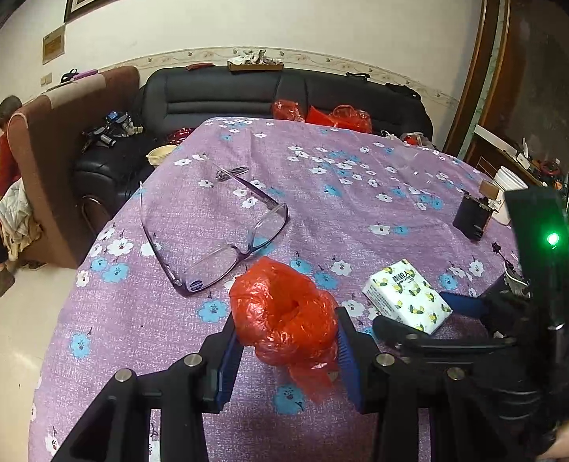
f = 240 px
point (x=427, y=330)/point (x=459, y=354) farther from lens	point (x=427, y=330)
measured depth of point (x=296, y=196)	31.2 cm
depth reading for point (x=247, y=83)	114.6 cm
